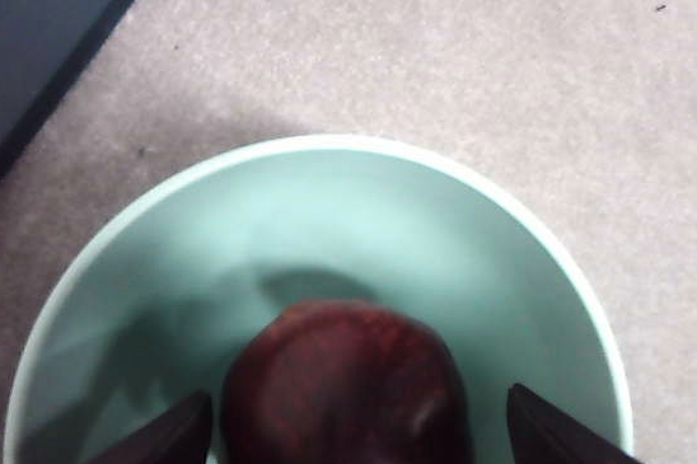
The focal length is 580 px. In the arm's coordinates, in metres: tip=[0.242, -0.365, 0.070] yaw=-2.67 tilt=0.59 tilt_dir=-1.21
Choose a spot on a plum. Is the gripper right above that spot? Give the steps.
Plum: pixel (346, 436)
Going straight down, the gripper lands at: (366, 403)
Error right in the picture ~ -0.005 m
Error up in the picture ~ -0.005 m
Picture right, in the arm's axes = (cos(yaw), sin(yaw)) = (cos(-2.67), sin(-2.67)) = (-0.891, -0.454)
Picture up, in the arm's axes = (-sin(yaw), cos(yaw)) = (0.454, -0.891)
Move = error right * picture right + error up * picture up = -0.005 * (-0.891, -0.454) + (-0.005) * (0.454, -0.891) = (0.002, 0.007) m
Goal = tip + move = (0.242, -0.365) + (0.002, 0.007) = (0.244, -0.358) m
Distance to move = sqrt(0.002**2 + 0.007**2) = 0.007 m
Lined up (within 0.02 m)? 0.007 < 0.02, so yes
